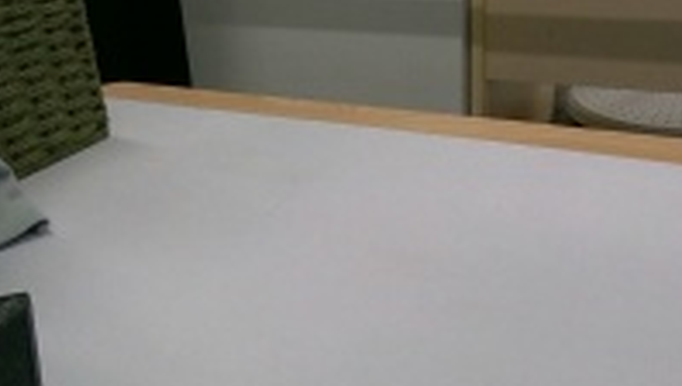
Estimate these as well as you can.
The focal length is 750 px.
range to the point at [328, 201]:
42.6 centimeters.
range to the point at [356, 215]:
40.8 centimeters.
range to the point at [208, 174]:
48.0 centimeters.
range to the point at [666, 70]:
143.1 centimeters.
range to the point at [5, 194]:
41.6 centimeters.
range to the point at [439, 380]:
27.5 centimeters.
